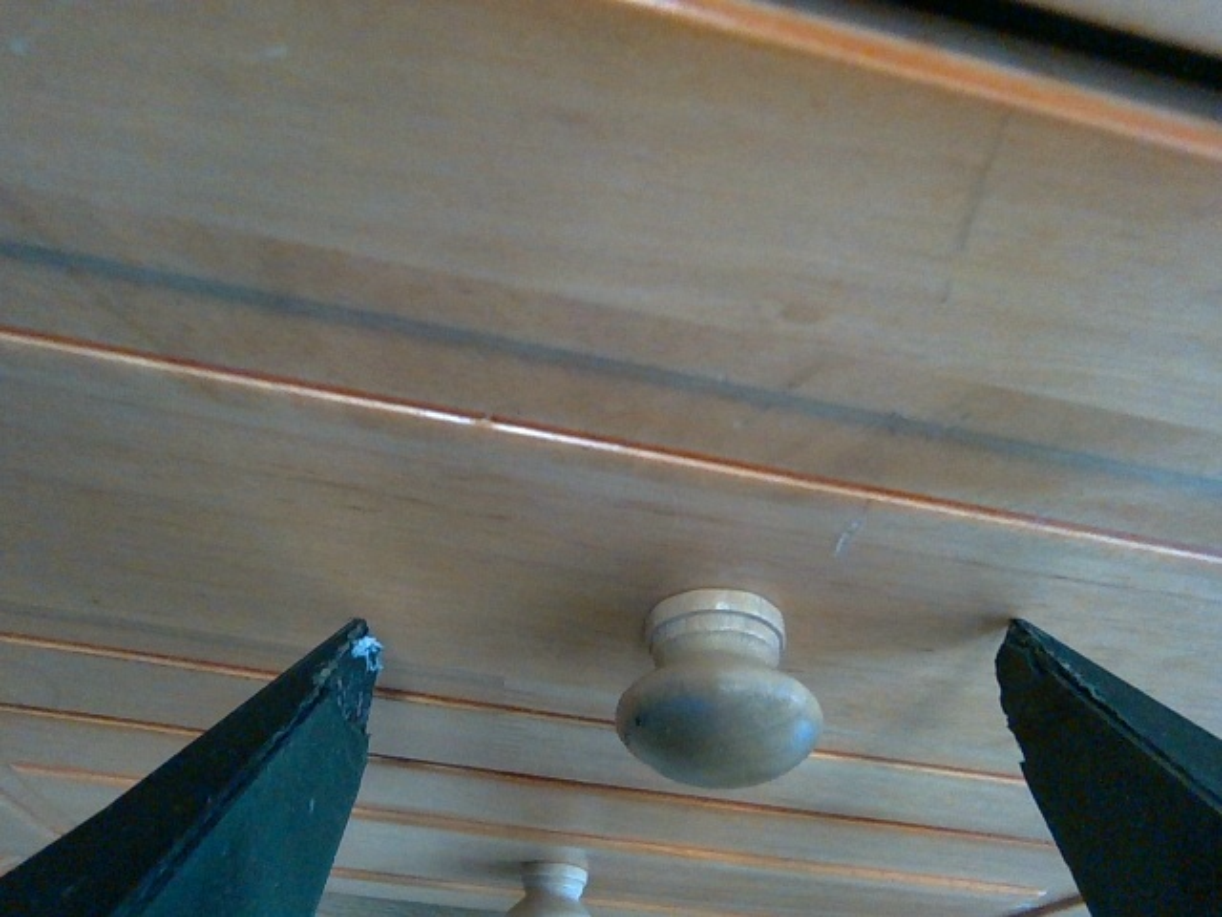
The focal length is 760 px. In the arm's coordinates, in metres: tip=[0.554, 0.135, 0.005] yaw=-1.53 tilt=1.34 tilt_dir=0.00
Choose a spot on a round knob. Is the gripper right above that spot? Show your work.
Round knob: pixel (720, 694)
Spot straight below the gripper: (672, 638)
Error right in the image ≈ 0.003 m
Error up in the image ≈ -0.012 m
Image right, in the arm's axes = (cos(yaw), sin(yaw)) = (cos(-1.53), sin(-1.53)) = (0.041, -0.999)
Image up, in the arm's axes = (-sin(yaw), cos(yaw)) = (0.999, 0.041)
Move = error right × image right + error up × image up = 0.003 × (0.041, -0.999) + (-0.012) × (0.999, 0.041) = (-0.012, -0.003) m
Target = tip + move = (0.554, 0.135) + (-0.012, -0.003) = (0.542, 0.132) m
Length of the move = √((-0.012)² + (-0.003)²) = 0.012 m
Lined up (within 0.02 m)? 0.012 < 0.02, so yes
